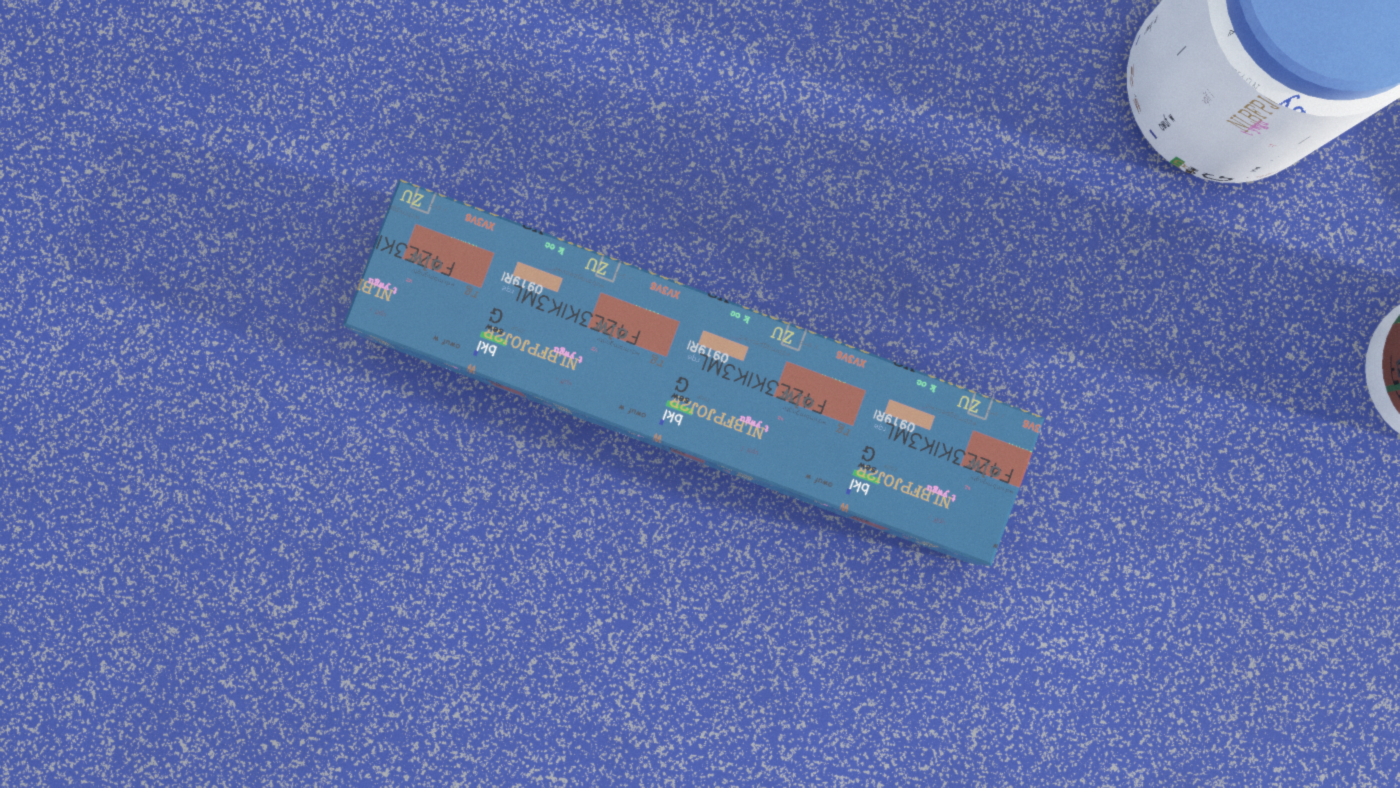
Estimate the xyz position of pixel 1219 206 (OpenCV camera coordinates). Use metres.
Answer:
(0.157, -0.057, 0.616)

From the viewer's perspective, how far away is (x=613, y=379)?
572mm

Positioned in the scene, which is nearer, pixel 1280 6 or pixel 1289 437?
pixel 1280 6

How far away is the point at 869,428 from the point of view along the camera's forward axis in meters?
0.571

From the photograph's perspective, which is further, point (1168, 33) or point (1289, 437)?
point (1289, 437)

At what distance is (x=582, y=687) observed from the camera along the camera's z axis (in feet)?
1.985

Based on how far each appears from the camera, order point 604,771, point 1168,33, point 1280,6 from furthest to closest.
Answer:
point 604,771 → point 1168,33 → point 1280,6

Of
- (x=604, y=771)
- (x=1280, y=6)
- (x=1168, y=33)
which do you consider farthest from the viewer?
(x=604, y=771)

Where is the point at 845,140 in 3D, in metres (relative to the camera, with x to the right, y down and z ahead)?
(0.044, -0.077, 0.617)

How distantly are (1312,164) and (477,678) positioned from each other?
0.966 feet

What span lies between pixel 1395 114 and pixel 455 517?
1.012 feet

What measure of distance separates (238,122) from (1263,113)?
29.9cm

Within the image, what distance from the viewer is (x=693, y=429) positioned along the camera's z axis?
571 millimetres

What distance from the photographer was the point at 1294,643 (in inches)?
23.89

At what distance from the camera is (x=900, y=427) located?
22.50 inches

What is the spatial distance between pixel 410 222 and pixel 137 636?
0.494ft

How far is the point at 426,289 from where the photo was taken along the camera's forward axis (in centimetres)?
57.4

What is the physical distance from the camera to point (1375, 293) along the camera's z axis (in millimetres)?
614

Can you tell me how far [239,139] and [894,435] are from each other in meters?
0.217

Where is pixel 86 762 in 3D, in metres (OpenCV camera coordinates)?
(-0.181, 0.109, 0.603)

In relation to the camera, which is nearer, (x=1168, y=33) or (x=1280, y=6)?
(x=1280, y=6)

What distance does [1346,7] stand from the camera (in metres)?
0.496
